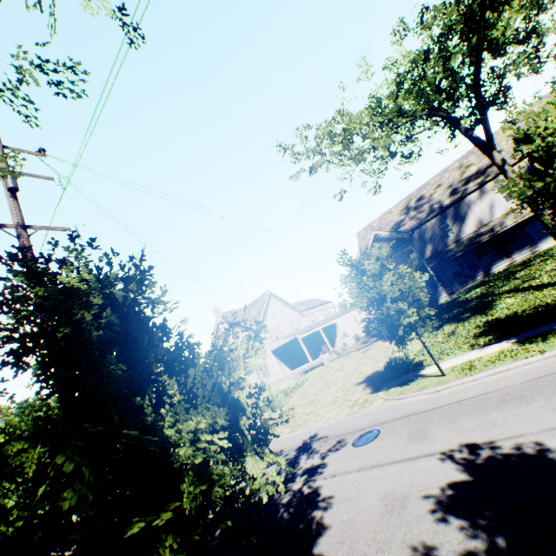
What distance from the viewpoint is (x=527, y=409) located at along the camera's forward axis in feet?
21.8

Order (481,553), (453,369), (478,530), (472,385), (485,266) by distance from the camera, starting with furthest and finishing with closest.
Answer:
(485,266) → (453,369) → (472,385) → (478,530) → (481,553)

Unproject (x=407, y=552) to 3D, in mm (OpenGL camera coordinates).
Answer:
(2166, -4617, -4668)

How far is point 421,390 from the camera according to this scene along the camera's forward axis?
36.0 feet

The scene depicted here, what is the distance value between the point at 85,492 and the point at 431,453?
25.0 ft

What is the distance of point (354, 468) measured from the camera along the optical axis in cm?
812

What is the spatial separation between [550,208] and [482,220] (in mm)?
18167

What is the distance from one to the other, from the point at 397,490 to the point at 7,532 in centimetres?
1215

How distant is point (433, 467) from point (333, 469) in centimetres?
339

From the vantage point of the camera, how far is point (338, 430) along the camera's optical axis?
38.5 feet

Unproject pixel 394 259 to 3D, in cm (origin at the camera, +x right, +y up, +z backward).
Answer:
(1574, 252, -3744)

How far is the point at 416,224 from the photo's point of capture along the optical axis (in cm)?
2661

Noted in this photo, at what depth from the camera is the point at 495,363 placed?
973 cm

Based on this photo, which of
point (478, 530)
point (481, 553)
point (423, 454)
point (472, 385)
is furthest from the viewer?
point (472, 385)

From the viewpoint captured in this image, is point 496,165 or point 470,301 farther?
point 470,301

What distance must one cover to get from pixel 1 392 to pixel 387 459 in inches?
336

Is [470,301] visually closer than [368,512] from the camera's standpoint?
No

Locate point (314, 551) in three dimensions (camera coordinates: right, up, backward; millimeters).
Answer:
(753, -5709, -5809)

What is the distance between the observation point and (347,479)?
7785mm

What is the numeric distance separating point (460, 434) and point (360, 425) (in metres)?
4.64

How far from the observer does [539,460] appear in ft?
16.6

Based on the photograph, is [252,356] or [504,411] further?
[504,411]

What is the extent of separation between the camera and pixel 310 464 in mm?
9945
